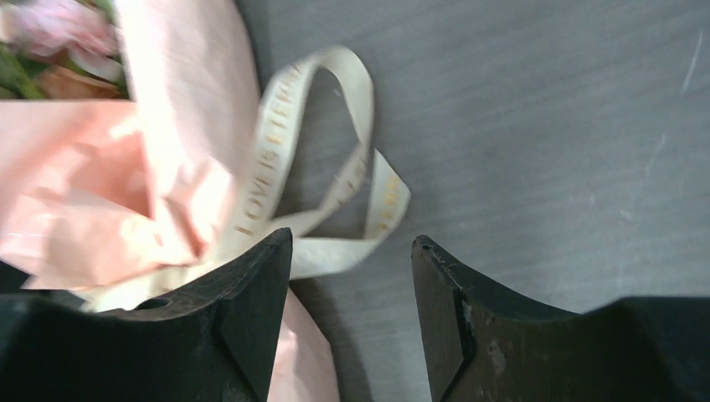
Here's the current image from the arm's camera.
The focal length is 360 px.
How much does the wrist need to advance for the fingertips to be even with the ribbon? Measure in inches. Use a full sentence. The ribbon lies ahead of the gripper tips, along the gripper axis, by 1.4 inches.
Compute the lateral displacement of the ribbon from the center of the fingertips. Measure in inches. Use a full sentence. I need to move sideways to line up with the ribbon, and the move is 0.6 inches left.
